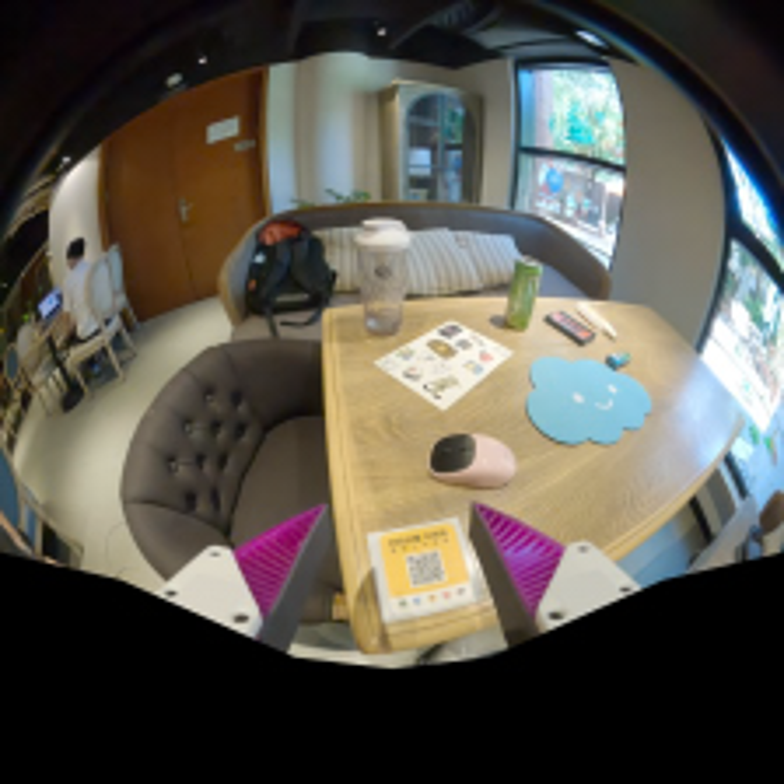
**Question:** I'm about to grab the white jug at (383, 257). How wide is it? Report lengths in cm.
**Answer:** roughly 8 cm

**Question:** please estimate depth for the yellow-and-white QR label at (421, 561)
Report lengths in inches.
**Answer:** Maybe 11 in.

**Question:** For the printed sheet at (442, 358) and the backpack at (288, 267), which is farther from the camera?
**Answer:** That would be the backpack.

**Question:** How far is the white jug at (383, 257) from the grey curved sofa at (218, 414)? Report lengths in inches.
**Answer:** ~19 in

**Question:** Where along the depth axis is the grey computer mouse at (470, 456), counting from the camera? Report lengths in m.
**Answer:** 0.34 m from the camera.

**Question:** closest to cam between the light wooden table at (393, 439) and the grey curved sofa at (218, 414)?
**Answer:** The light wooden table, I think.

